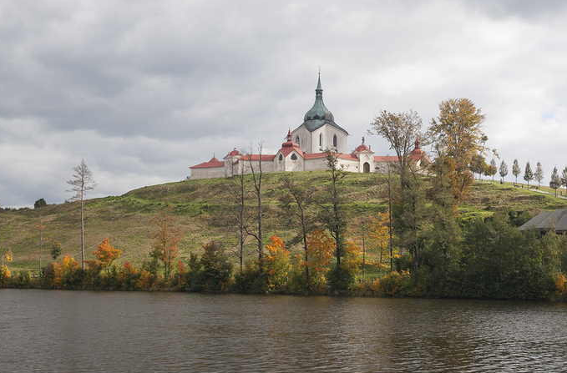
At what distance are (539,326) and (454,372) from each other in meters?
12.2

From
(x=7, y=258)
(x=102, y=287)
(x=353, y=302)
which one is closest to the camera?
(x=353, y=302)

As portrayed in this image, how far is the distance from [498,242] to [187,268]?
34032 millimetres

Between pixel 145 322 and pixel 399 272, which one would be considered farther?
pixel 399 272

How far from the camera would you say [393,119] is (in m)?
48.6

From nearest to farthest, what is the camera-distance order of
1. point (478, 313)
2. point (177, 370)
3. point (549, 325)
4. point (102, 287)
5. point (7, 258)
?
point (177, 370), point (549, 325), point (478, 313), point (102, 287), point (7, 258)

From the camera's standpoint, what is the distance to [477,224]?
44.0 metres

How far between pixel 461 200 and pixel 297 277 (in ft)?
56.4

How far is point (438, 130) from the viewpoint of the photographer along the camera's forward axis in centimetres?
5171

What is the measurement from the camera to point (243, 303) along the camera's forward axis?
40846mm

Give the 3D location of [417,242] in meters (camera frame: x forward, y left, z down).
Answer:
(45.04, -11.22, 4.70)

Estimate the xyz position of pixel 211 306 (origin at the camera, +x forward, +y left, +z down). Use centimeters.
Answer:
(3806, 508, 851)

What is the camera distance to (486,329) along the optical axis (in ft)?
87.4

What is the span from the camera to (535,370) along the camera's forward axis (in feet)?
58.4

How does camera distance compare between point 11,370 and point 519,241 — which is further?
point 519,241

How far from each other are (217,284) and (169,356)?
32.3 metres

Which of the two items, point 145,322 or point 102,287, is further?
point 102,287

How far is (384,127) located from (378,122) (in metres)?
0.79

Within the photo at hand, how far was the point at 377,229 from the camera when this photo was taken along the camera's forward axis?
46377 mm

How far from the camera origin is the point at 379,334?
25223mm

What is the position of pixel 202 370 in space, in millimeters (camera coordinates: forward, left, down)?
(17524, 2633, 6004)

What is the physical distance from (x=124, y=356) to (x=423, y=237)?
30.5 metres

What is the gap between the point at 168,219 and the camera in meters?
58.3
